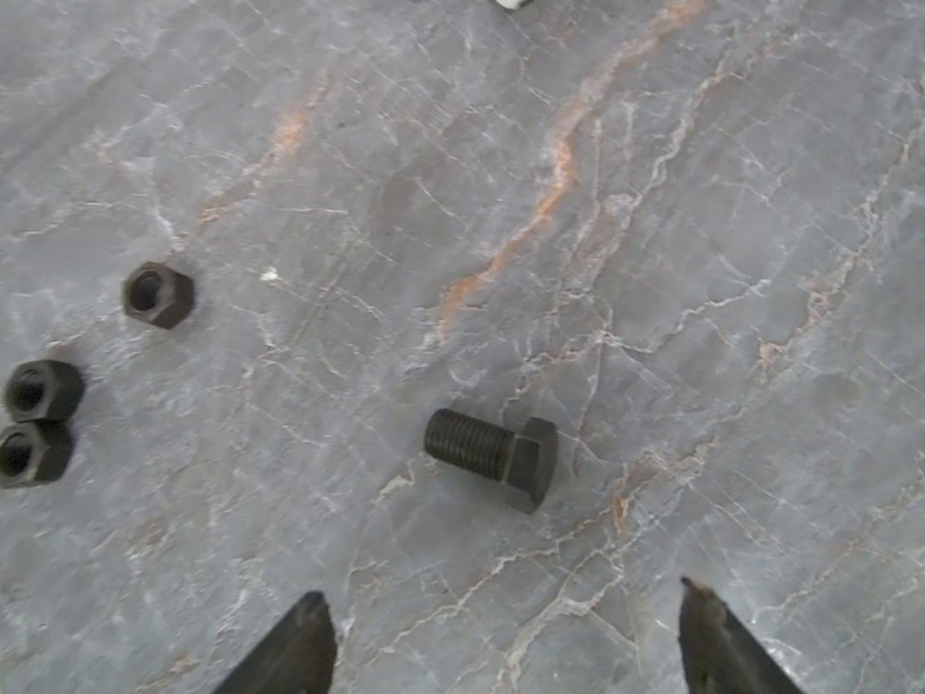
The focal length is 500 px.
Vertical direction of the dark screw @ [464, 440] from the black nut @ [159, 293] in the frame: down
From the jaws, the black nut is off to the left as seen in the photo.
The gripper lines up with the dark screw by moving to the left.
